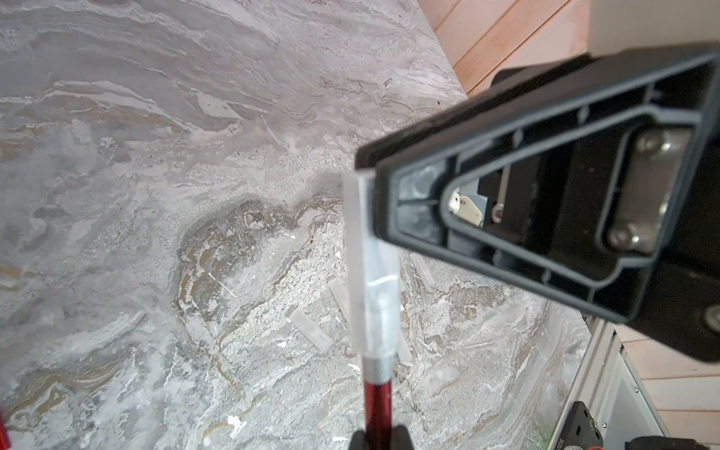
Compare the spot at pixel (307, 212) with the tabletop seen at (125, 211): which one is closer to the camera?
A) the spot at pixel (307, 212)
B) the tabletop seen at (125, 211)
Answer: B)
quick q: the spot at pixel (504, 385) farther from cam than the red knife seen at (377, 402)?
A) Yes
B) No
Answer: A)
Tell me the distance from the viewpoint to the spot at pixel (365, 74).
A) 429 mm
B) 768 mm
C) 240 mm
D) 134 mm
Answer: A)
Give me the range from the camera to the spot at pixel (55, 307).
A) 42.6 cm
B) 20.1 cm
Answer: B)
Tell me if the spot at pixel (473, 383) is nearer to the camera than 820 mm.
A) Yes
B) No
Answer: A)
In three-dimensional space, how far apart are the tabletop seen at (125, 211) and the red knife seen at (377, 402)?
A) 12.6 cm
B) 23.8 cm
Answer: B)
